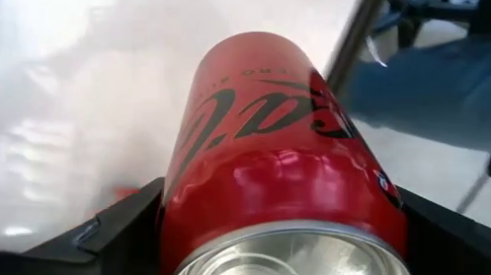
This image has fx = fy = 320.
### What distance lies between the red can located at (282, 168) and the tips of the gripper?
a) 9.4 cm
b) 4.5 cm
b)

